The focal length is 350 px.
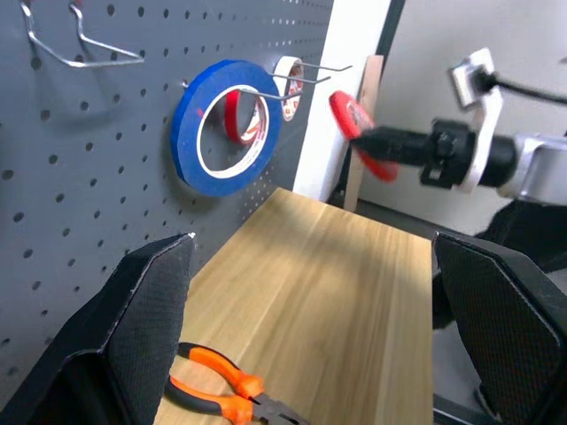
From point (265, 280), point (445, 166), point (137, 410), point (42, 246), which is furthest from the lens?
point (265, 280)

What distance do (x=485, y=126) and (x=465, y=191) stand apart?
0.06m

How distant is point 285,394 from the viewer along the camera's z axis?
310 millimetres

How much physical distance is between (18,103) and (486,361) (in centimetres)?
20.9

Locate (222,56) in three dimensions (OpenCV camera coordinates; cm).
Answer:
(-5.3, -14.0, 30.7)

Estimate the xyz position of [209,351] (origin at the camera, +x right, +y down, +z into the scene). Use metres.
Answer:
(-0.068, 0.128, 0.324)

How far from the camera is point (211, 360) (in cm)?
32.0

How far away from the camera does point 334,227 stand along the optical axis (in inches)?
21.76

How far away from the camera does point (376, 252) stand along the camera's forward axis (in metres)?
0.52

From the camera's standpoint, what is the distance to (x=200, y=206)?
1.214 feet

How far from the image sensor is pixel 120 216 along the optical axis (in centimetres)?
25.9

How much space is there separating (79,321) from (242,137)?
0.32 meters

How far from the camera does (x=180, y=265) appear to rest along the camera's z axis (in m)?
0.09

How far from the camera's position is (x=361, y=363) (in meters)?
0.35

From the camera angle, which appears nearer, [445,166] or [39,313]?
[39,313]

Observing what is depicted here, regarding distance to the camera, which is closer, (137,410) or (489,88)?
(137,410)

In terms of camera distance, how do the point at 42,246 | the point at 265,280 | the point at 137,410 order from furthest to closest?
the point at 265,280 → the point at 42,246 → the point at 137,410

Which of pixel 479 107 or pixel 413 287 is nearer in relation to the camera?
pixel 479 107

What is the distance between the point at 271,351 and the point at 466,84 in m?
0.30

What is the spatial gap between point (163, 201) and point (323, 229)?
0.961 ft

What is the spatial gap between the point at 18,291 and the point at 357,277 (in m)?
0.36

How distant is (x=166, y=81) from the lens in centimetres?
25.2

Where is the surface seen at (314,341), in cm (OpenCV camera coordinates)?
(3.3, 13.3, 36.4)
